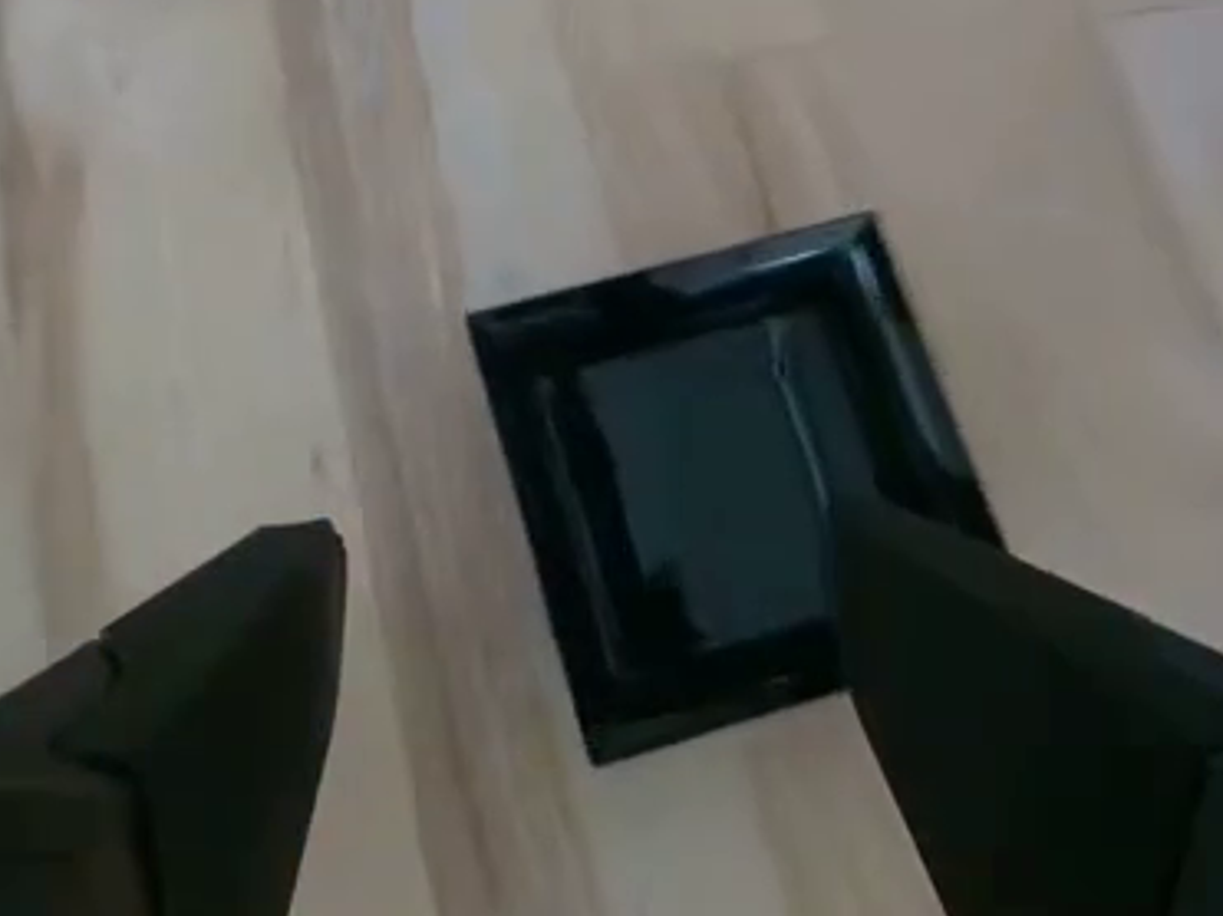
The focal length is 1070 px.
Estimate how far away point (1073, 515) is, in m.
0.154
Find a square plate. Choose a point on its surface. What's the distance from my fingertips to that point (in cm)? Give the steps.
Where the fingertips would meet: pixel (576, 534), depth ≈ 11.0 cm
Square plate: pixel (713, 383), depth ≈ 15.2 cm
Forward = object depth - fingertip depth = 15.2 - 11.0 = 4.2 cm
Right of the fingertips ≈ 2.4 cm
Down from the fingertips ≈ -1.4 cm
Distance = √(forward² + right² + down²) = √(4.2² + 2.4² + (-1.4)²) = 5.0 cm
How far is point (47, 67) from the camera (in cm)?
16.9
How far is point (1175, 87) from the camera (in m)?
0.171
